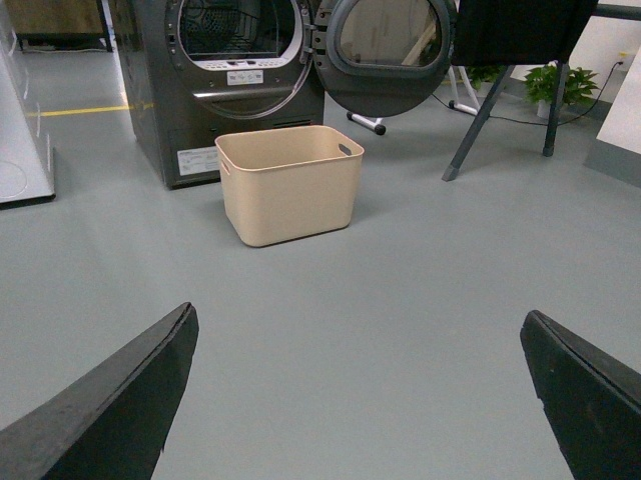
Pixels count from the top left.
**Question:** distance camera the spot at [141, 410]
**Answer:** Close to 7.6 centimetres.

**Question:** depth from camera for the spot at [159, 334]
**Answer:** The spot at [159, 334] sits about 8.5 centimetres away.

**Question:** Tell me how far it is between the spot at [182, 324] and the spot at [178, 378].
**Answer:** Roughly 1.2 centimetres in a straight line.

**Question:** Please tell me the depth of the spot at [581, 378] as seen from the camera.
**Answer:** It's about 8.0 centimetres away.

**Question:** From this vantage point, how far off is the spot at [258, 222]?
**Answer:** Somewhere near 105.6 centimetres.

